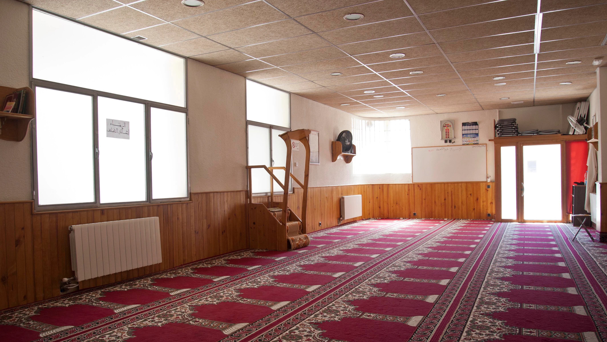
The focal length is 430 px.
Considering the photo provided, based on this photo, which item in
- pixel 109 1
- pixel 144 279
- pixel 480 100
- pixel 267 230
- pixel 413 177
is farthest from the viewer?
pixel 413 177

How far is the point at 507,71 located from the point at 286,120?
416 centimetres

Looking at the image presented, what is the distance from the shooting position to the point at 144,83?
5.64 m

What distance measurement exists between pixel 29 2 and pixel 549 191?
427 inches

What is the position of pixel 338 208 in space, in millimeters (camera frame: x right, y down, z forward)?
(892, 935, 10711)

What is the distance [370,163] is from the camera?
1273 cm

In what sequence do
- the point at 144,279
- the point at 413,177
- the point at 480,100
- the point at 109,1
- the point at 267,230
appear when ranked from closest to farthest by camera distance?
the point at 109,1, the point at 144,279, the point at 267,230, the point at 480,100, the point at 413,177

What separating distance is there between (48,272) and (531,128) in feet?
35.8

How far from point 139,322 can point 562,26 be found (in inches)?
220

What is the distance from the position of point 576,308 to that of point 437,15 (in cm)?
321

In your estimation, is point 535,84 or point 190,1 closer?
point 190,1

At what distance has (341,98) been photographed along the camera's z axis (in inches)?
377

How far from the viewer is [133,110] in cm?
546

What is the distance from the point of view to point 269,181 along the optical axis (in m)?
8.20

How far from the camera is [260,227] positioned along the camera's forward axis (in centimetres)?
718

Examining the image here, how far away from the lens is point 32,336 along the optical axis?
3.27 m

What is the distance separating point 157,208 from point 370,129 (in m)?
8.21

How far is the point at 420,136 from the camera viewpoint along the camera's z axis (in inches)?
484

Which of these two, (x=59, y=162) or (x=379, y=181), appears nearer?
(x=59, y=162)

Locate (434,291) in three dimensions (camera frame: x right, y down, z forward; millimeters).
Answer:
(1332, 1217, 4316)

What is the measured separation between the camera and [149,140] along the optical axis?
5621 millimetres

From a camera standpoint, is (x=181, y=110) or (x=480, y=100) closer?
(x=181, y=110)

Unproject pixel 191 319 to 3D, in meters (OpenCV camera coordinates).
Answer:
(-0.95, 1.26, 3.62)
